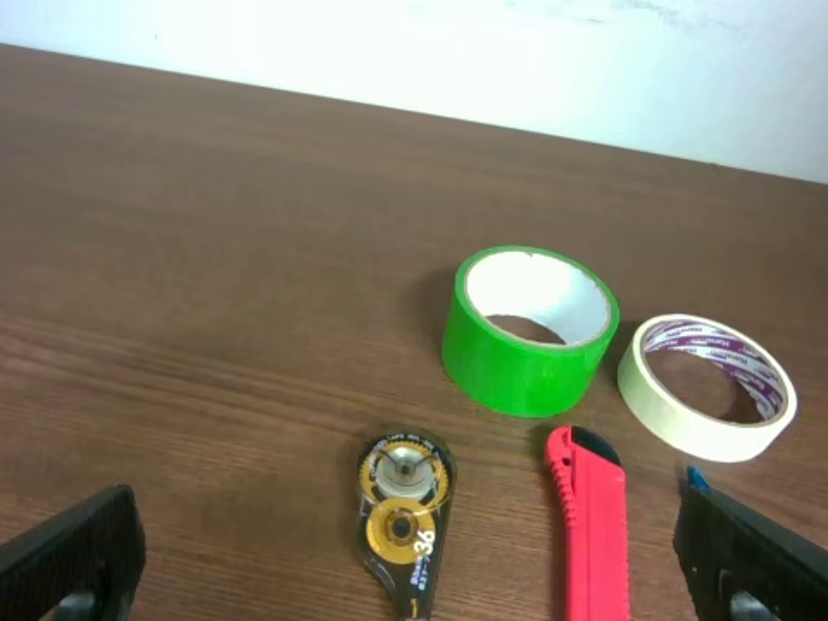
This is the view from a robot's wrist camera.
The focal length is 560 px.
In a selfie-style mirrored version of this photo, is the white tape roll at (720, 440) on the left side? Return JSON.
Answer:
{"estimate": "yes"}
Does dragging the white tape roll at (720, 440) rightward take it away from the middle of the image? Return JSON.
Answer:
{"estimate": "yes"}
